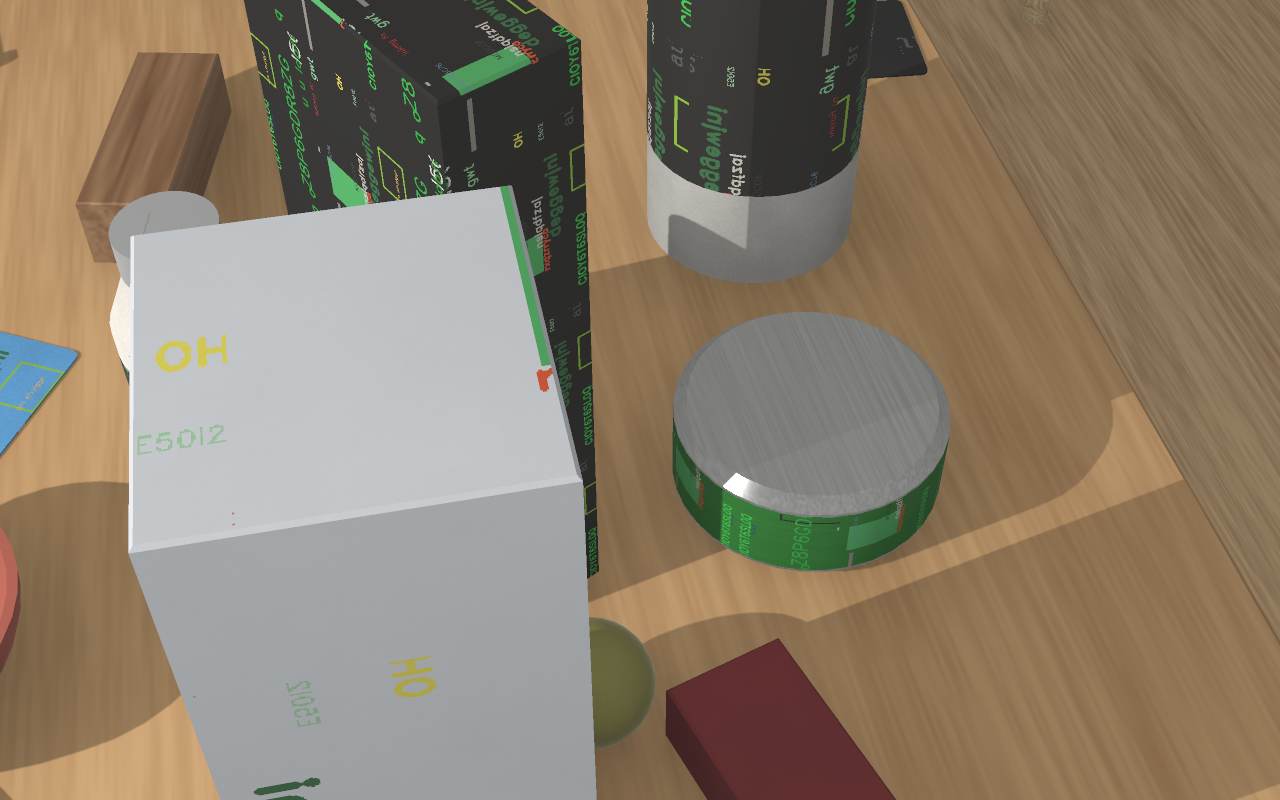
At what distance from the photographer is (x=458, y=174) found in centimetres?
36.0

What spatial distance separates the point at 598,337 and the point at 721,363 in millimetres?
71

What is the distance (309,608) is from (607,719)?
186 mm

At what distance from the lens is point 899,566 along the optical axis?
0.502m

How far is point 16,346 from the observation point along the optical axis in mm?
567

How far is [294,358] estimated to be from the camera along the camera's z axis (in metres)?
0.273

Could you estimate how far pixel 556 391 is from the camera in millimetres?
267

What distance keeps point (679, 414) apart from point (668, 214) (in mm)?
110

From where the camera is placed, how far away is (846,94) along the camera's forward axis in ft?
1.785

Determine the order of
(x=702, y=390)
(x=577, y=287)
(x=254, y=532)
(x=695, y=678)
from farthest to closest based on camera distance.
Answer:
(x=702, y=390) > (x=695, y=678) > (x=577, y=287) > (x=254, y=532)

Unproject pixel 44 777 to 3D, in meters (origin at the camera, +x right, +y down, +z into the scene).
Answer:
(-0.164, 0.104, 0.453)

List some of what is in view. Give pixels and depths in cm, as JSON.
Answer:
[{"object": "block", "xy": [155, 139], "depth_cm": 60.1}]

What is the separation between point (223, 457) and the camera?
0.258 m

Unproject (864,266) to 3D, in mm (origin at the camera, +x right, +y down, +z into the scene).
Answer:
(81, -48, 595)

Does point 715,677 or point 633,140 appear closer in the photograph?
point 715,677

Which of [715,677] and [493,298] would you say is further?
[715,677]

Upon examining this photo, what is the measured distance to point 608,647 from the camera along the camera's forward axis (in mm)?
440

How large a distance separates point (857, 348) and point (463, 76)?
0.673ft
